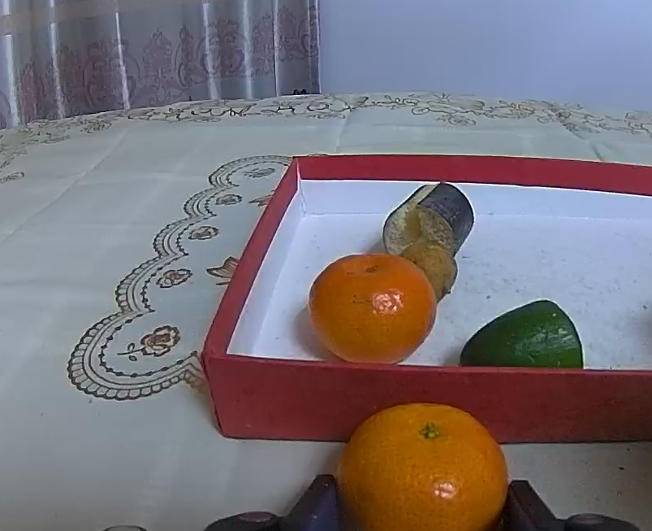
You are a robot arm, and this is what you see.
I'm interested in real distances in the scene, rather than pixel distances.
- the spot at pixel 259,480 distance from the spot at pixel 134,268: 6.5 inches
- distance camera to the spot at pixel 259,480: 6.8 inches
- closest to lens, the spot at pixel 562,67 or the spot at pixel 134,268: the spot at pixel 134,268
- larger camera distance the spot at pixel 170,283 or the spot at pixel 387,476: the spot at pixel 170,283
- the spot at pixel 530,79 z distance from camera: 43.5 inches
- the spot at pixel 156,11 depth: 37.5 inches
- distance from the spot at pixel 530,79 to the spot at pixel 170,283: 39.9 inches
